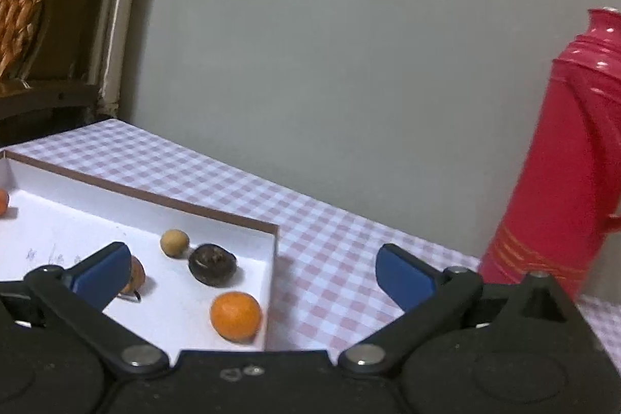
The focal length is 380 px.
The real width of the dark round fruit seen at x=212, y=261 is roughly 4 centimeters.
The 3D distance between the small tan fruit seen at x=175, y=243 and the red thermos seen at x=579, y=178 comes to 42 centimeters.
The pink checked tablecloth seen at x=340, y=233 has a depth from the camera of 47 centimeters.
